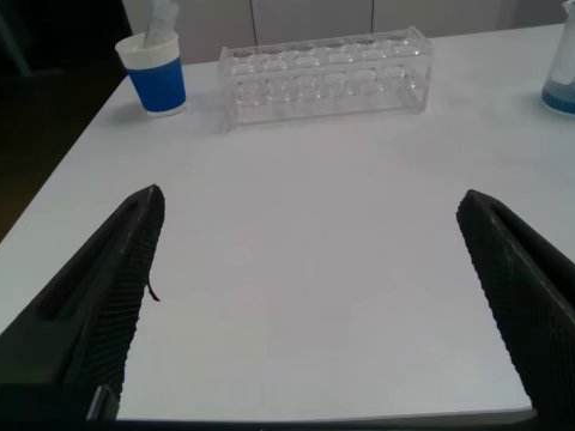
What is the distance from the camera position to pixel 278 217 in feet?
1.127

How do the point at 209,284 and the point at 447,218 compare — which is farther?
the point at 447,218

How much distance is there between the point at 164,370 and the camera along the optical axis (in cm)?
24.3

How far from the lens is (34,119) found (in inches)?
94.77

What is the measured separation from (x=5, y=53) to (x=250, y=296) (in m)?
3.816

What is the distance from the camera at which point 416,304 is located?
264 millimetres

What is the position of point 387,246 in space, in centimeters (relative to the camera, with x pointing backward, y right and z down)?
(-30.6, 7.8, 2.4)

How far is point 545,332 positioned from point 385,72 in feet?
1.357

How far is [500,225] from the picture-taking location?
101 millimetres

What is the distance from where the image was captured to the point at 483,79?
509 millimetres

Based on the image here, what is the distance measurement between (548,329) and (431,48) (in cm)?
41.5

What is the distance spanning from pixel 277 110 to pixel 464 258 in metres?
0.275

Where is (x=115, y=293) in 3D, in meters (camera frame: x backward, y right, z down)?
(-0.084, -0.038, 0.017)

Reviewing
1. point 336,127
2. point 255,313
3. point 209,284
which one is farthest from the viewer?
point 336,127

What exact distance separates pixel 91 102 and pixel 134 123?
2.373 m

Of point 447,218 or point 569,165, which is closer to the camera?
point 447,218

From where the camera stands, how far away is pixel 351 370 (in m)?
0.233

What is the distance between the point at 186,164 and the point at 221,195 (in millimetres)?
76

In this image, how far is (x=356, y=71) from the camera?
441mm

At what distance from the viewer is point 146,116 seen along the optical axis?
0.518 meters

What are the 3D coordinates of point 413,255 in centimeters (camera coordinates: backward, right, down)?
(-29.6, 9.5, 3.0)

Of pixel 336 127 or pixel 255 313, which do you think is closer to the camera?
pixel 255 313

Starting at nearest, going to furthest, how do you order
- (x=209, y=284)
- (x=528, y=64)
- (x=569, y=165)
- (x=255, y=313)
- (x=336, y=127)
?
(x=255, y=313), (x=209, y=284), (x=569, y=165), (x=336, y=127), (x=528, y=64)
